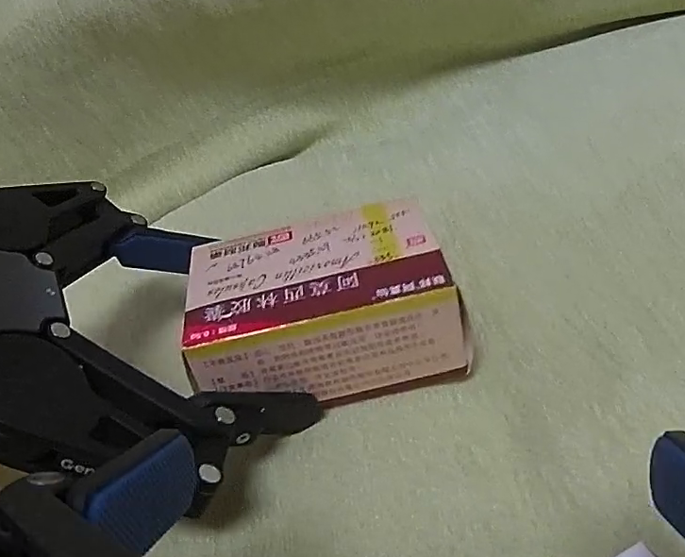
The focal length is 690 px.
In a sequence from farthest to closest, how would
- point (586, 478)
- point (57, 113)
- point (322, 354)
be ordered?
point (57, 113), point (322, 354), point (586, 478)

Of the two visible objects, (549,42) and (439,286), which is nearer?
(439,286)

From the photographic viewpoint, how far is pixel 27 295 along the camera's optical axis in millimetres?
226

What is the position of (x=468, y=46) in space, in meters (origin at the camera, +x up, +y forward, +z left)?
(0.164, 0.477, -0.087)

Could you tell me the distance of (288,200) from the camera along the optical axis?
390 mm

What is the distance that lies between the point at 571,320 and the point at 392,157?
0.17 metres

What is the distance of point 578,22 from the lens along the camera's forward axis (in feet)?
1.53

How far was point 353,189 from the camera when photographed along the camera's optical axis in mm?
377

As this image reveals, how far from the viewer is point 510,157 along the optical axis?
13.88 inches

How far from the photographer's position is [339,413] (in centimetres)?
25.5

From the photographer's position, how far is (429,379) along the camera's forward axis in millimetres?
252

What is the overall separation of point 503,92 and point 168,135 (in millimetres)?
228

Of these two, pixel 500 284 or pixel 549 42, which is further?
pixel 549 42

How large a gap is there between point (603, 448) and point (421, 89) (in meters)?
0.30

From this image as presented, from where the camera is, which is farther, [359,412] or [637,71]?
[637,71]

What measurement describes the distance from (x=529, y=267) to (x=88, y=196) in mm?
194

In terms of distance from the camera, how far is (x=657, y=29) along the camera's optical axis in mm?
408

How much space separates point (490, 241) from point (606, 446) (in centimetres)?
12.3

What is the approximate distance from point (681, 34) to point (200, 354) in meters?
0.35

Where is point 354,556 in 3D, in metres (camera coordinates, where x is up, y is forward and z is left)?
(-0.086, 0.208, -0.002)

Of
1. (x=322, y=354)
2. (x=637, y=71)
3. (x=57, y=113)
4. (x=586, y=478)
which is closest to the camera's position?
(x=586, y=478)

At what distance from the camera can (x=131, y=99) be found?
45.7cm

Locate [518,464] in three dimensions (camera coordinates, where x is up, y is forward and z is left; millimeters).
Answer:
(-59, 214, -55)
